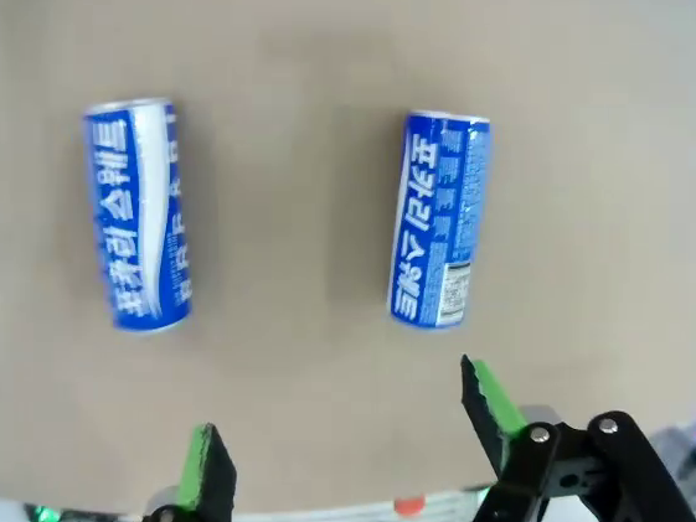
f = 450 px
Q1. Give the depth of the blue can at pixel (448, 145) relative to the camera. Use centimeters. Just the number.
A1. 22.7

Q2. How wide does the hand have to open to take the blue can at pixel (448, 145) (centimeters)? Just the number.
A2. 4.8

